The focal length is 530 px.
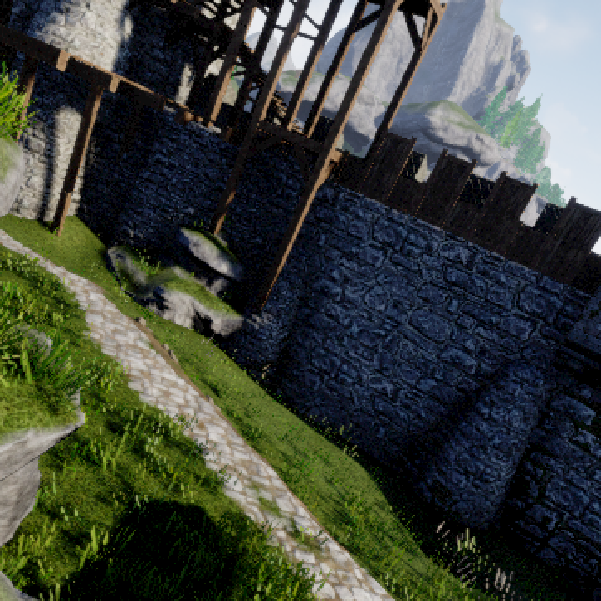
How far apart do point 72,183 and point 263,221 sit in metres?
7.10

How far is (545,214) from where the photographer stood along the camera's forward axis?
19975 mm

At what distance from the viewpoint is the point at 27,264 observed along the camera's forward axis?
14.2 metres

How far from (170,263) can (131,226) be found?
2491 mm

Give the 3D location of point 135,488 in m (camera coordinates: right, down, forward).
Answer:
(-2.46, 2.80, 7.48)

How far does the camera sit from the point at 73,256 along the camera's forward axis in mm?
18887

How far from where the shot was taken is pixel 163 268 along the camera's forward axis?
63.6ft

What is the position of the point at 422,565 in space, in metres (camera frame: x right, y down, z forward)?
(2.78, 6.17, 12.35)

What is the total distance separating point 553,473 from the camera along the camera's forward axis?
16.6 meters

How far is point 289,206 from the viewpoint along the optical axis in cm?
1981

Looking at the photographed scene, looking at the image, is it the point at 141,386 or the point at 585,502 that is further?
the point at 585,502

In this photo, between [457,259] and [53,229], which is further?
[53,229]

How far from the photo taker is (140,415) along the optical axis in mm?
9766

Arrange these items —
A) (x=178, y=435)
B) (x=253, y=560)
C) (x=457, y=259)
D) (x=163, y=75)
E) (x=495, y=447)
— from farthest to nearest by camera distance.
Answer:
(x=163, y=75) → (x=457, y=259) → (x=495, y=447) → (x=178, y=435) → (x=253, y=560)

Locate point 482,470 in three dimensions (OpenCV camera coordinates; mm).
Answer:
(5255, 5049, 16014)

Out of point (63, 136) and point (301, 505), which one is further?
point (63, 136)

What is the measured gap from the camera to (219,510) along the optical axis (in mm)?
8283

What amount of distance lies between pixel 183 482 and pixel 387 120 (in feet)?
54.9

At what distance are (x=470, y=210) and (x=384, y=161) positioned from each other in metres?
3.23

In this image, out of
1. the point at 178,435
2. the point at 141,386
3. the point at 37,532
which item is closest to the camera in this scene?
the point at 37,532

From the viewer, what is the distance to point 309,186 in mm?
18131

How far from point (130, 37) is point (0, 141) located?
1601cm

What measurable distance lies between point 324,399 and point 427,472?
438cm
